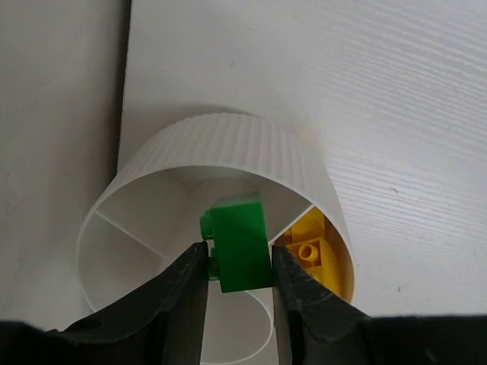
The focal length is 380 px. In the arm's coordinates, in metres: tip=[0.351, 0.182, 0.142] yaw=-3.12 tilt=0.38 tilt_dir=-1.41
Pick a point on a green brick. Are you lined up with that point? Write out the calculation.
Green brick: at (240, 238)
Going straight down, the gripper lands at: (239, 251)
Offset right in the image ~ 0.001 m
Offset up in the image ~ 0.010 m
Image right, in the arm's axes = (cos(yaw), sin(yaw)) = (cos(-3.12), sin(-3.12)) = (-1.000, -0.022)
Image up, in the arm's axes = (-sin(yaw), cos(yaw)) = (0.022, -1.000)
Move = offset right * image right + offset up * image up = 0.001 * (-1.000, -0.022) + 0.010 * (0.022, -1.000) = (-0.001, -0.010) m
Goal = tip + move = (0.351, 0.182) + (-0.001, -0.010) = (0.350, 0.172) m
Length of the move = sqrt((-0.001)**2 + (-0.010)**2) = 0.010 m
Lined up (within 0.02 m)? 0.010 < 0.02, so yes
